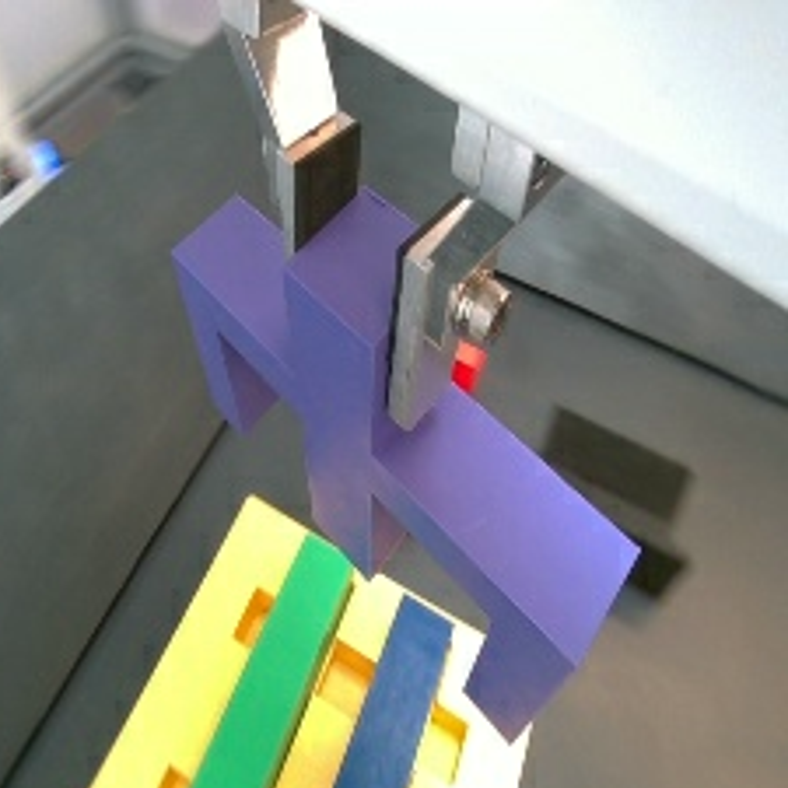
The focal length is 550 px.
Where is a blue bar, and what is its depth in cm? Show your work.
Pixel: (401, 737)
Endpoints: (353, 745), (412, 765)
Apparent size = √((412 − 353)² + (765 − 745)²) = 62 px
Real size ≈ 3.5 cm
Distance from the camera = focal length × real size / apparent size = 550 × 3.5 / 62 = 31.0 cm
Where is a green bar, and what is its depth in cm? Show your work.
Pixel: (257, 719)
Endpoints: (227, 714), (288, 740)
Apparent size = √((288 − 227)² + (740 − 714)²) = 66 px
Real size ≈ 3.8 cm
Distance from the camera = focal length × real size / apparent size = 550 × 3.8 / 66 = 31.7 cm
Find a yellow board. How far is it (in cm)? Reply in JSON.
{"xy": [152, 772], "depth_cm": 33.1}
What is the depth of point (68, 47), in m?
0.745
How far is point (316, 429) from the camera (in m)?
0.179
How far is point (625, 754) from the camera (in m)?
0.388
